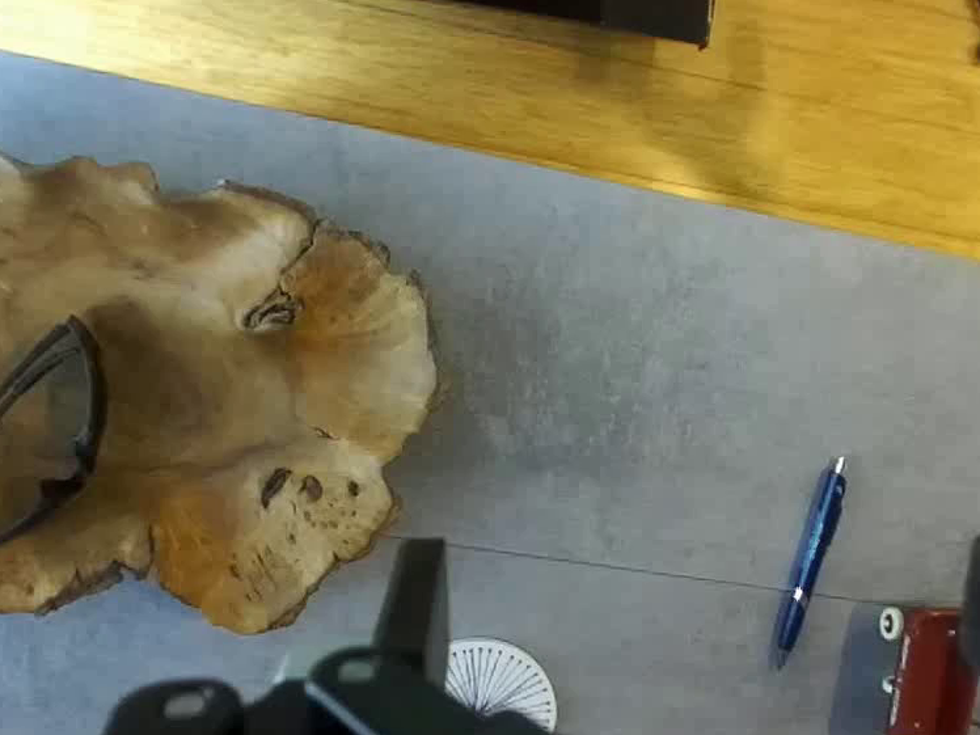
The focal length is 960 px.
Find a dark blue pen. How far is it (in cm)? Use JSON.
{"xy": [827, 497], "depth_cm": 59.0}
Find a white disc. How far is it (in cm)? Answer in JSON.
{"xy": [495, 678], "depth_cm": 58.4}
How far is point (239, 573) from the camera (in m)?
0.52
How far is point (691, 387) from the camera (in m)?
0.57
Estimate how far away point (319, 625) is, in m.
0.57
